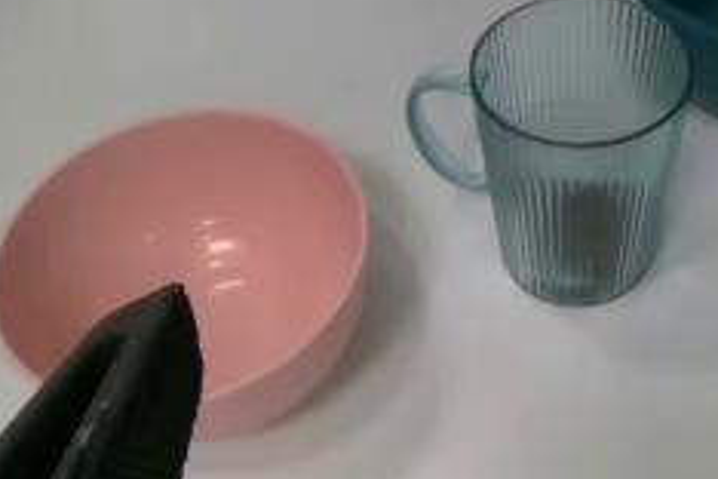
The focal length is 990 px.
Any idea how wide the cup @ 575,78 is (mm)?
93 mm
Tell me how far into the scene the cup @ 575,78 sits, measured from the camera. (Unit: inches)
16.4 in
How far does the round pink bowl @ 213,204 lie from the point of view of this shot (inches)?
17.7 in
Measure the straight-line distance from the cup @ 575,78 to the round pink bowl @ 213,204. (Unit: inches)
6.7 in
